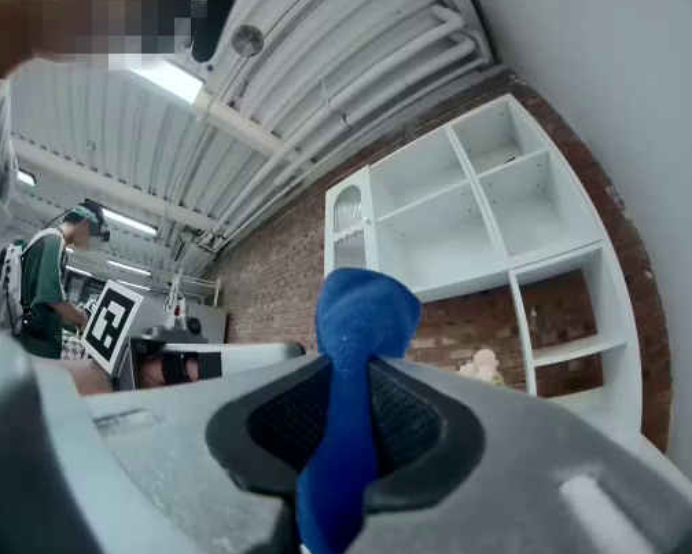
- how far the point at (346, 349) from the point at (198, 359)
1) 2 inches
2) 1 inch
3) 4 inches
4) 3 inches
- 3
- Find the distance between the point at (198, 359) and the camera.
1) 5 inches
2) 11 inches
3) 24 inches
- 1
- what depth is the point at (370, 151) at
1) 56 inches
2) 117 inches
3) 244 inches
- 1
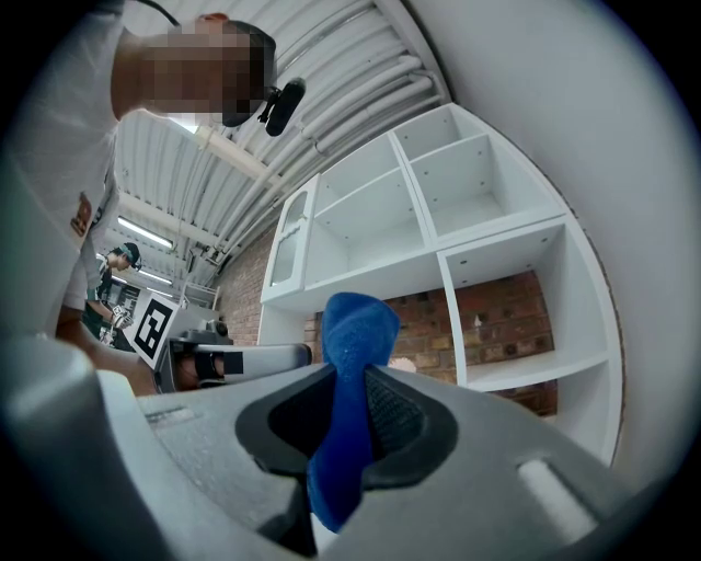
- how far the point at (398, 258) from the point at (372, 219)
1) 14 inches
2) 9 inches
- 1
- Find the distance between the point at (204, 221) and the camera.
1) 87 inches
2) 24 inches
3) 37 inches
4) 57 inches
- 1
- what depth is the point at (426, 315) at
1) 44 inches
2) 167 inches
3) 86 inches
4) 23 inches
- 4
